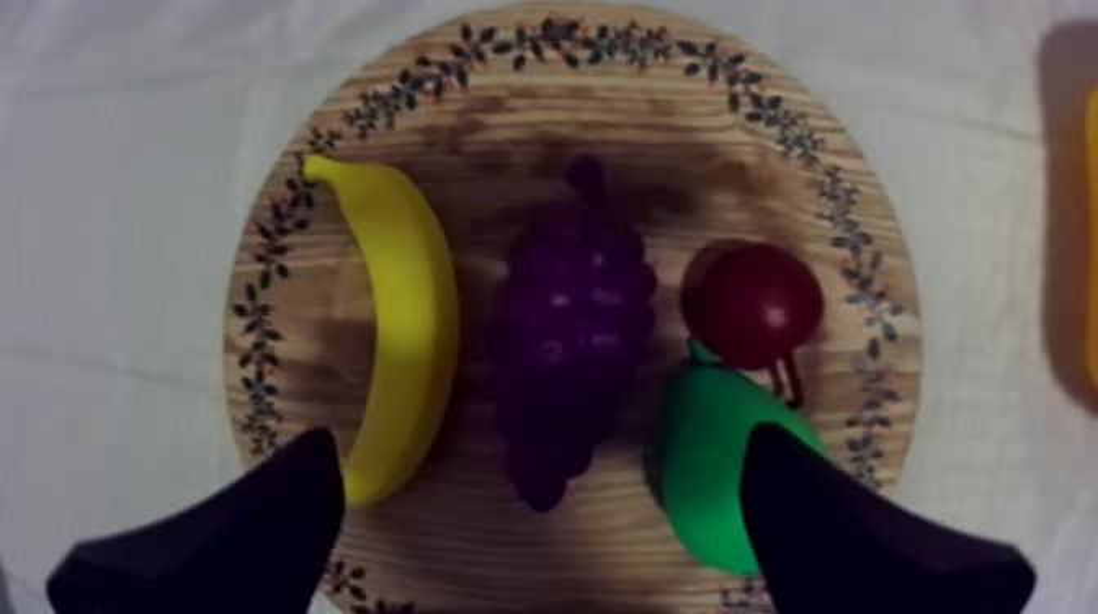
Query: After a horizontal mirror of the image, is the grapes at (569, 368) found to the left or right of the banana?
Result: left
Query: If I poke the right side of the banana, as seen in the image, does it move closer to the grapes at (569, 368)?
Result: no
